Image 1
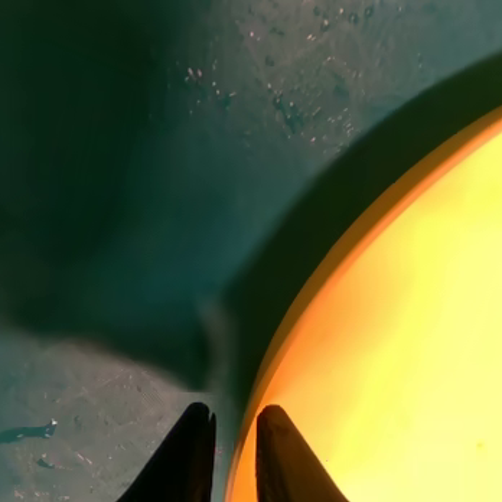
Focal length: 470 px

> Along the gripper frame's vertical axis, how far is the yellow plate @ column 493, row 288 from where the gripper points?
Up 21 millimeters
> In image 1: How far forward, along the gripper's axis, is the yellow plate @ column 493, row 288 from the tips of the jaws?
Approx. 19 millimeters
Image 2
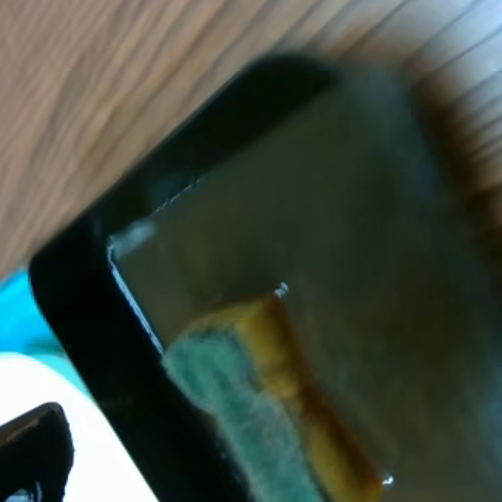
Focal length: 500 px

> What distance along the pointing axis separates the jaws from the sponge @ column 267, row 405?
Approx. 77 millimeters
